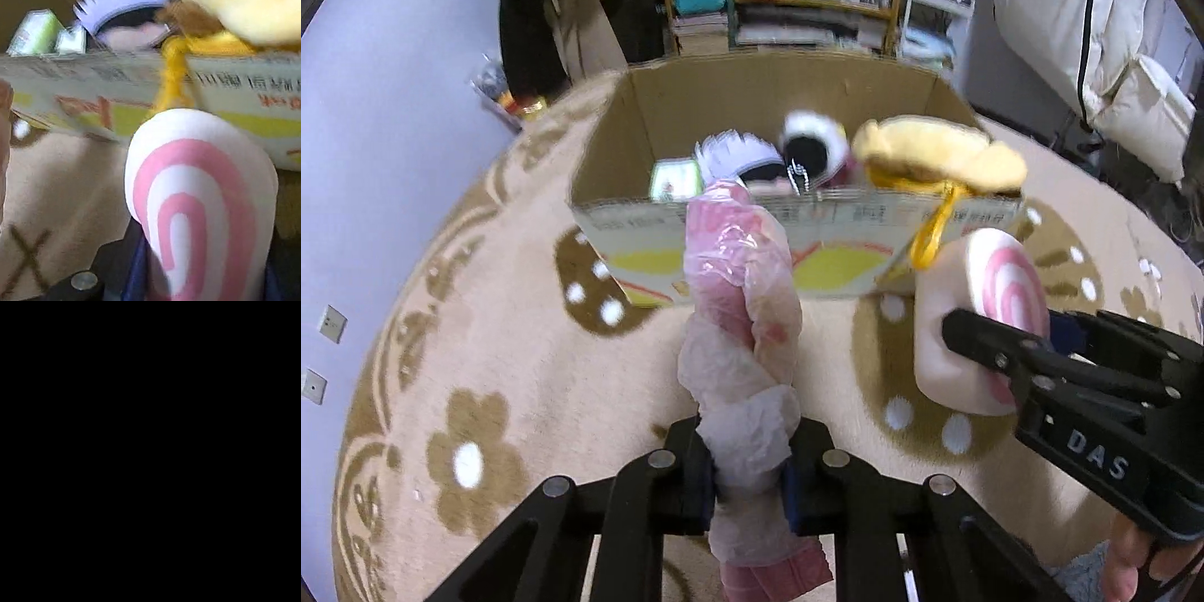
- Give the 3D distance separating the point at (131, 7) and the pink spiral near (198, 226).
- approximately 7.4 in
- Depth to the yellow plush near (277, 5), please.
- approximately 3.8 in
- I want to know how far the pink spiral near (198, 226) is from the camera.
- approximately 3.7 in
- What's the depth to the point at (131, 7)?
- approximately 9.2 in
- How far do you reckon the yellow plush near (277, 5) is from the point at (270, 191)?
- approximately 2.3 in
